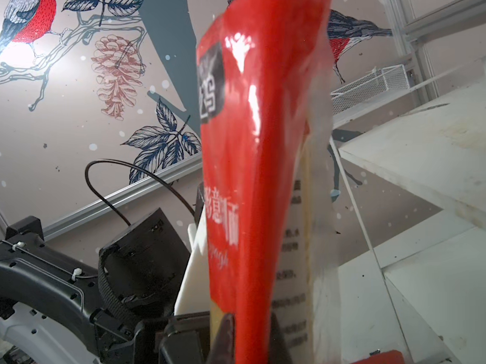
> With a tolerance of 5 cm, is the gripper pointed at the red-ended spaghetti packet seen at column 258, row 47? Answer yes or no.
No
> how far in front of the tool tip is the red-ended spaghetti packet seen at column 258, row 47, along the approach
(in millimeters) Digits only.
7
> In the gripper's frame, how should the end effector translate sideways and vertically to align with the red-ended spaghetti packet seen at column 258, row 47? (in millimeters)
right: 3 and up: 80
